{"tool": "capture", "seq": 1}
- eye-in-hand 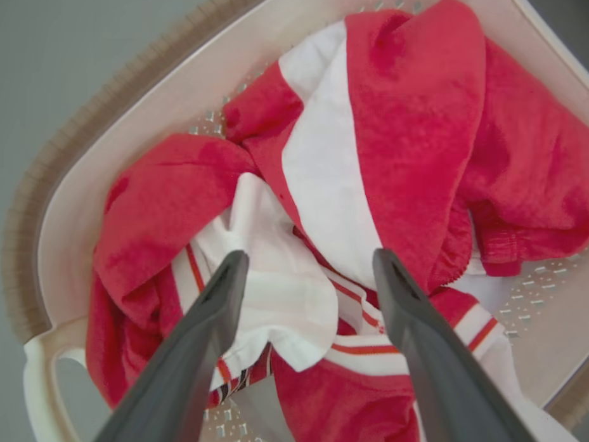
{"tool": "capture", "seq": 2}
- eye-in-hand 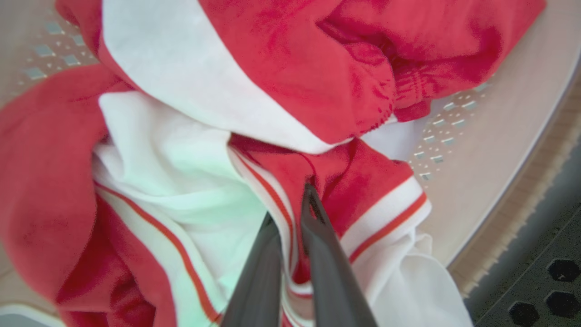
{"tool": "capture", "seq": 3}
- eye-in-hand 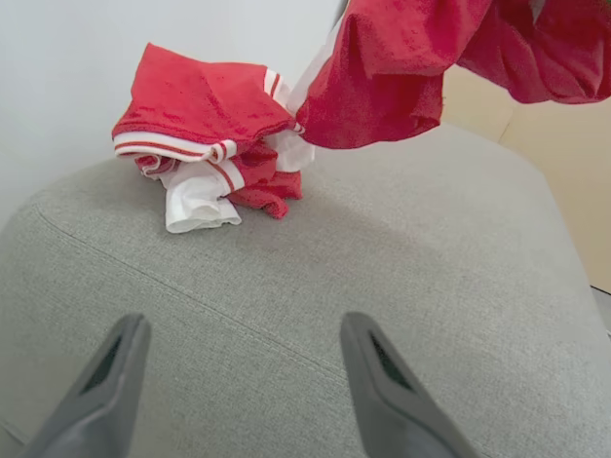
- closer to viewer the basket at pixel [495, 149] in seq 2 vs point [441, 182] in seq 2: The basket at pixel [495, 149] in seq 2
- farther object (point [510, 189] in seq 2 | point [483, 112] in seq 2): Point [483, 112] in seq 2
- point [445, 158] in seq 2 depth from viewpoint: 0.122m
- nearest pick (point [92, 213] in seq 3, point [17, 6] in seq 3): Point [92, 213] in seq 3
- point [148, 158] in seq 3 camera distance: 0.380m
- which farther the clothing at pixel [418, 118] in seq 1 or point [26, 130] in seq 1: Point [26, 130] in seq 1
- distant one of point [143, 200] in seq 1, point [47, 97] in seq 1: Point [47, 97] in seq 1
